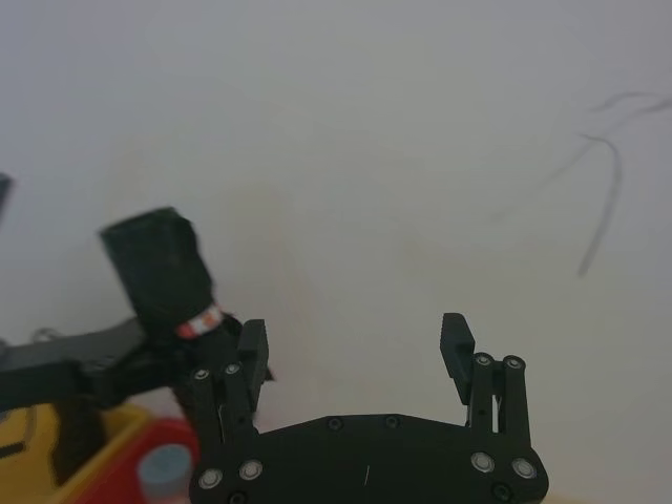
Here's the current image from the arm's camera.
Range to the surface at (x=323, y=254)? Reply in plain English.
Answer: It's about 382 millimetres away.
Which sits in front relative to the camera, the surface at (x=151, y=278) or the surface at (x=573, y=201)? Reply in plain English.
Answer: The surface at (x=151, y=278) sits closer.
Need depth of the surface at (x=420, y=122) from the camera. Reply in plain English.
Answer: Roughly 321 millimetres from the viewpoint.
